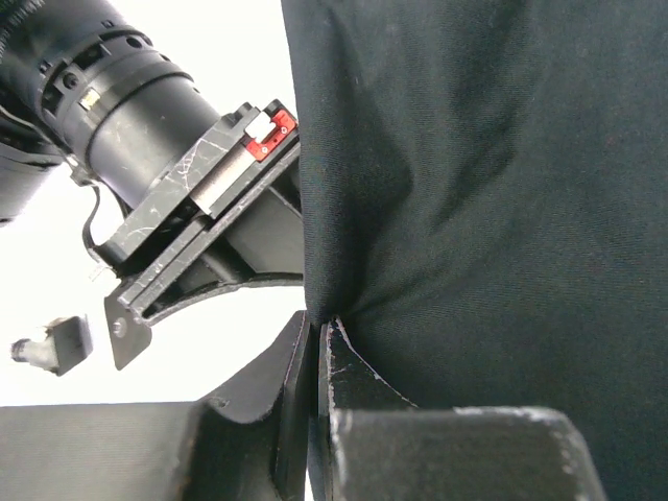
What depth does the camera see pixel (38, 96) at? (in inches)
Around 6.0 inches.

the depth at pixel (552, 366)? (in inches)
Around 6.0 inches.

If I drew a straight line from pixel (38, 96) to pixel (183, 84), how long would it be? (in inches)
Around 2.1 inches.

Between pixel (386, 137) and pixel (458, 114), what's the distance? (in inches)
Around 1.2 inches.

